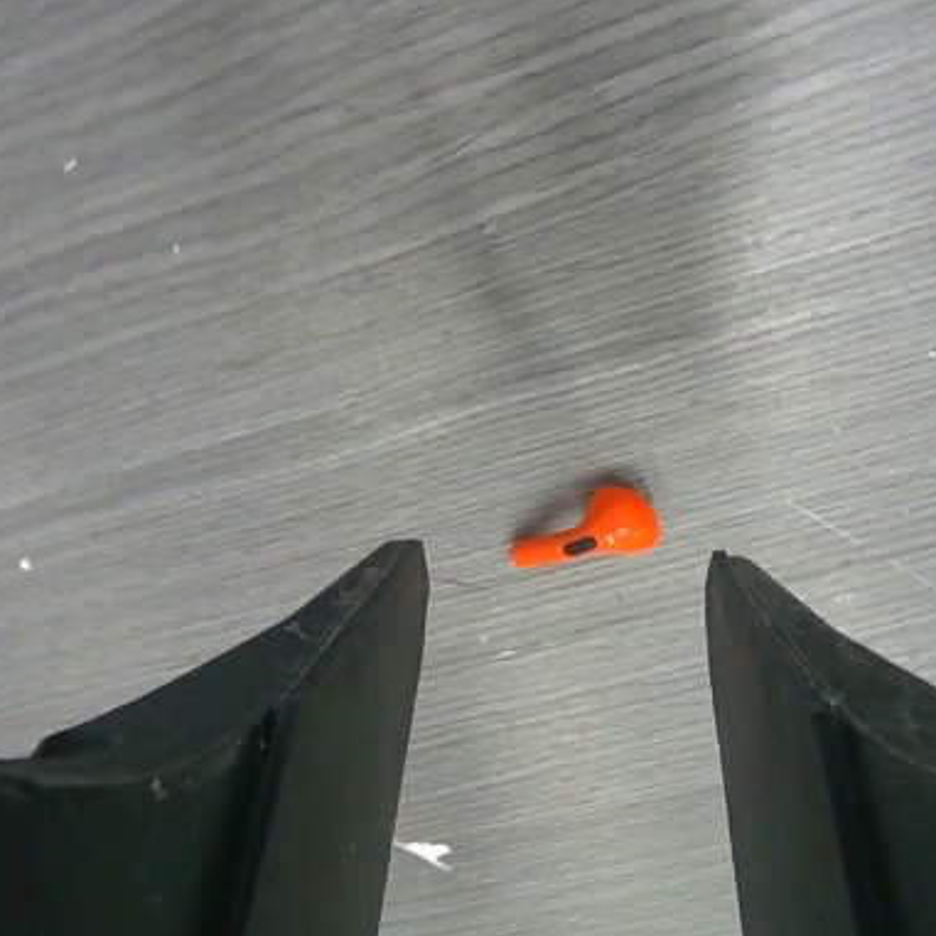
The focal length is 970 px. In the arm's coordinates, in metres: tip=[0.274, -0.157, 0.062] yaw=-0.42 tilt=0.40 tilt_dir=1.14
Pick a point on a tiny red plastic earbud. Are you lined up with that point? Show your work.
Tiny red plastic earbud: at (593, 526)
Going straight down, the gripper lands at: (563, 422)
Gap right in the image ~ 0.005 m
Gap up in the image ~ -0.019 m
Image right, in the arm's axes = (cos(yaw), sin(yaw)) = (cos(-0.42), sin(-0.42)) = (0.913, -0.408)
Image up, in the arm's axes = (-sin(yaw), cos(yaw)) = (0.408, 0.913)
Move = gap right * image right + gap up * image up = 0.005 * (0.913, -0.408) + (-0.019) * (0.408, 0.913) = (-0.003, -0.019) m
New position = tip + move = (0.274, -0.157) + (-0.003, -0.019) = (0.271, -0.176) m
Distance to move = sqrt((-0.003)**2 + (-0.019)**2) = 0.019 m
Lined up (within 0.02 m)? 0.019 < 0.02, so yes
